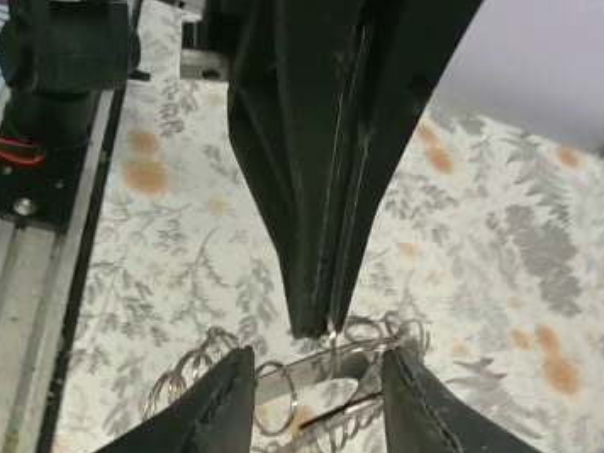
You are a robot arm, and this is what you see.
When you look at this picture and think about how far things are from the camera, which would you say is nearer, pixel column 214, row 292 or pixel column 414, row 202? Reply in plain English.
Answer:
Pixel column 214, row 292 is closest.
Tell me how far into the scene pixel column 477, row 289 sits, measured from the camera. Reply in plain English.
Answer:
Around 68.1 cm.
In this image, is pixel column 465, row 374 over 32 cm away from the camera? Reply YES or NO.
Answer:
YES
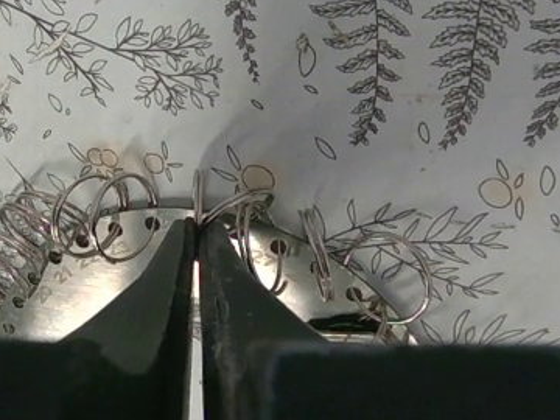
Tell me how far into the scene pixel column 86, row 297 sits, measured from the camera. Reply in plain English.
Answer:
Around 17.9 cm.
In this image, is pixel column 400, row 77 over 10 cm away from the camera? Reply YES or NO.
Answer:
YES
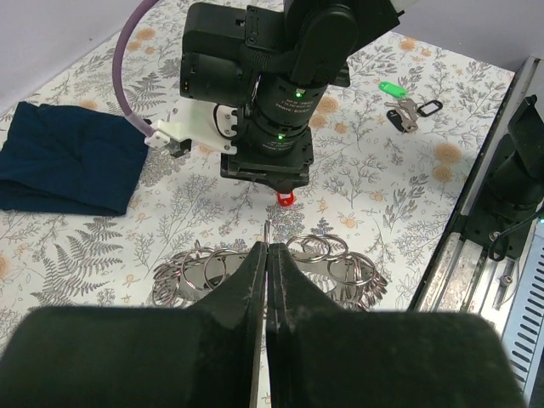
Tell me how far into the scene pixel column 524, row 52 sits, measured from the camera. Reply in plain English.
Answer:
Around 59.4 cm.
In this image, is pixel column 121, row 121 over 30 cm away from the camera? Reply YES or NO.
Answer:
YES
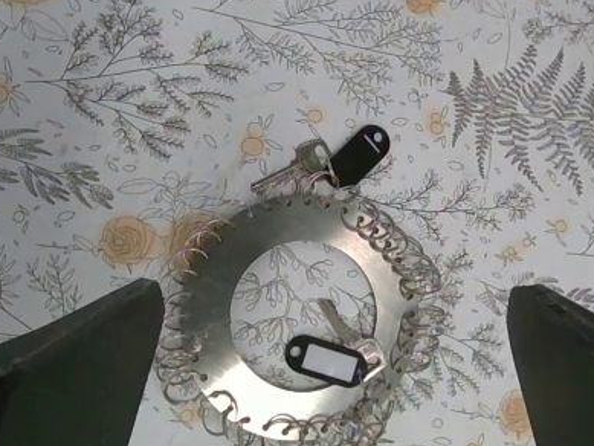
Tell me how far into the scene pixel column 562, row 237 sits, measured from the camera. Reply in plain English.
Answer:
Around 37.7 cm.
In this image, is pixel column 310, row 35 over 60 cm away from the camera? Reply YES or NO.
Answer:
NO
